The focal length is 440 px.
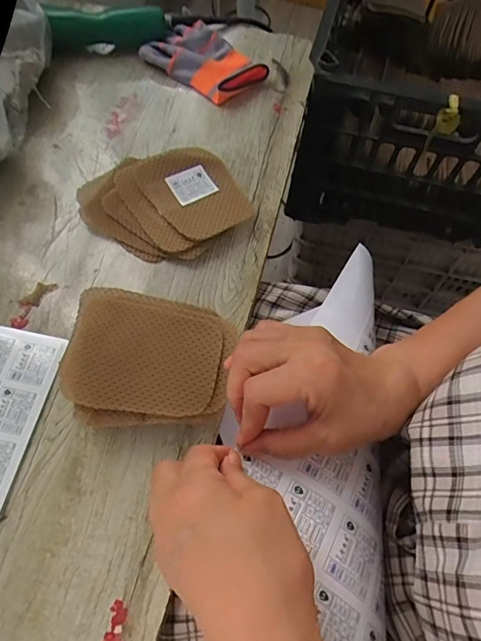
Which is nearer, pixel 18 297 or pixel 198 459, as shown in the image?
pixel 198 459

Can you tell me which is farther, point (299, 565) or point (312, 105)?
point (312, 105)

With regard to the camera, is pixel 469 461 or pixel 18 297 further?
pixel 18 297

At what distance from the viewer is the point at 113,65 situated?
1.923ft

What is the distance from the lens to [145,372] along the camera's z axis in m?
0.369

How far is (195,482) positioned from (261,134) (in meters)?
0.421

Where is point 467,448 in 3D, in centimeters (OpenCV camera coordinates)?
(12.3, 6.9, 23.8)

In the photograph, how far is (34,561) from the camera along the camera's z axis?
0.350m

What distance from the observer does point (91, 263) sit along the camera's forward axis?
0.461m

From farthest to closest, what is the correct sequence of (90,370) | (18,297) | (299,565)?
(18,297) > (90,370) > (299,565)

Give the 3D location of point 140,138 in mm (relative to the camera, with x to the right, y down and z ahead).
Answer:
(-120, -218, 529)

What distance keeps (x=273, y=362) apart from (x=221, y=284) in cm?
18.2

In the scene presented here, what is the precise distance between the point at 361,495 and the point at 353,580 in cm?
5.2

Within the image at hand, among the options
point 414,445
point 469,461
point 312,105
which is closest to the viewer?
point 469,461

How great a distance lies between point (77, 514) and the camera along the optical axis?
362mm

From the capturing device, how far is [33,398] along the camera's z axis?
0.399 metres

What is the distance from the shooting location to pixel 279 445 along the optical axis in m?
0.278

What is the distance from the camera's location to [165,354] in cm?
37.4

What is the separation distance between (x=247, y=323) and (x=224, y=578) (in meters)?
0.257

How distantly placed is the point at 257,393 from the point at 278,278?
0.810 m

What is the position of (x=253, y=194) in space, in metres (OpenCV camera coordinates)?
(0.014, -0.139, 0.487)

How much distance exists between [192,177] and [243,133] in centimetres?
9.4

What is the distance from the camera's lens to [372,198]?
68.0 cm
